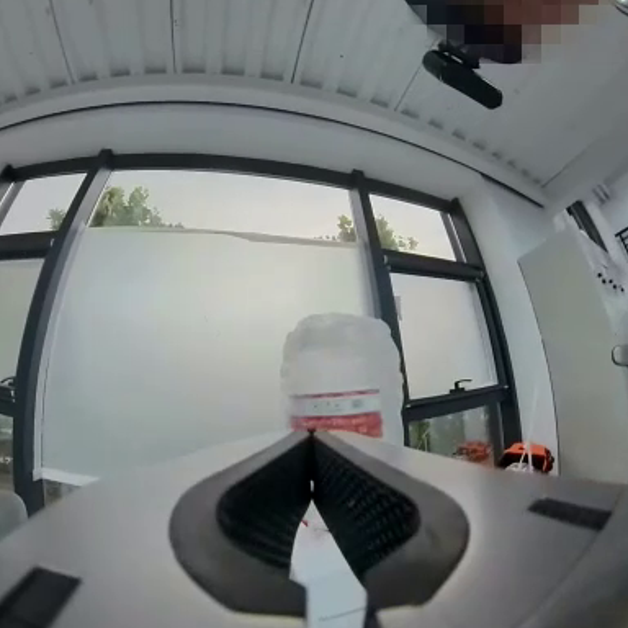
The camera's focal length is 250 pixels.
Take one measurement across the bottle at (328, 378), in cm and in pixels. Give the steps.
Actual size ~ 26.1 cm
Endpoints: (282, 378), (401, 378)
Apparent size = 401 - 282 = 119 px
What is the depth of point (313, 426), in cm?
45.4
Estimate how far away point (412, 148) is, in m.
1.363
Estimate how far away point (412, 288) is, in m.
1.326
